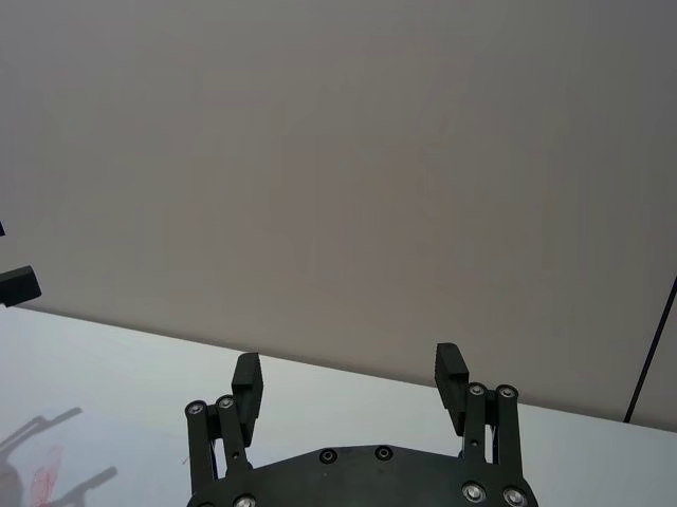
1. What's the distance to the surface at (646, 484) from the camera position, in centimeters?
Maybe 32.4 centimeters.
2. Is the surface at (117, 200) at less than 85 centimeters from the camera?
yep
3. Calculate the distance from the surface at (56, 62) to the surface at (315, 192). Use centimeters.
Just about 27.1 centimeters.
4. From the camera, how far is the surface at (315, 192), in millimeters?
Depth: 369 millimeters.
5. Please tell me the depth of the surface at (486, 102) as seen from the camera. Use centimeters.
It's about 30.7 centimeters away.
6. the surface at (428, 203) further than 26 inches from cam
nope
